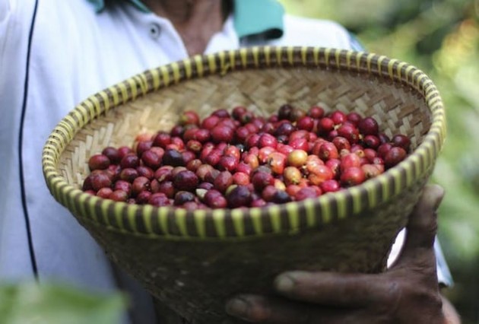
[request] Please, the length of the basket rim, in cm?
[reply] Around 25.4cm.
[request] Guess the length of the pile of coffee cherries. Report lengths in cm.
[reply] Around 24.3cm.
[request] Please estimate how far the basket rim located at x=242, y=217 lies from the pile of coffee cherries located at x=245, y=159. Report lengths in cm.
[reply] Around 17.2cm.
